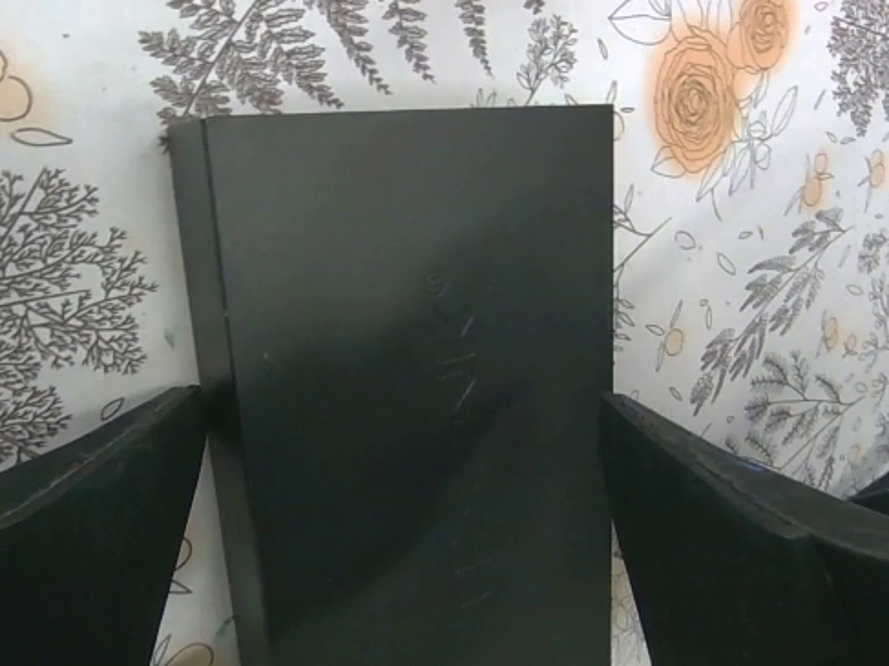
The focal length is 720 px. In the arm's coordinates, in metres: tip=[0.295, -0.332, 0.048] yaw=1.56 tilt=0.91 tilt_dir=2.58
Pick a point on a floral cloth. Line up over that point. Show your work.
Floral cloth: at (791, 59)
Going straight down, the gripper lands at: (398, 406)
Error right in the image ≈ 0.173 m
Error up in the image ≈ 0.094 m
Image right, in the arm's axes = (cos(yaw), sin(yaw)) = (cos(1.56), sin(1.56)) = (0.011, 1.000)
Image up, in the arm's axes = (-sin(yaw), cos(yaw)) = (-1.000, 0.011)
Move = error right × image right + error up × image up = 0.173 × (0.011, 1.000) + 0.094 × (-1.000, 0.011) = (-0.092, 0.174) m
Goal = tip + move = (0.295, -0.332) + (-0.092, 0.174) = (0.203, -0.158) m
Distance to move = √((-0.092)² + 0.174²) = 0.197 m
Lined up before moving (within 0.02 m)? 0.197 ≥ 0.02, so no
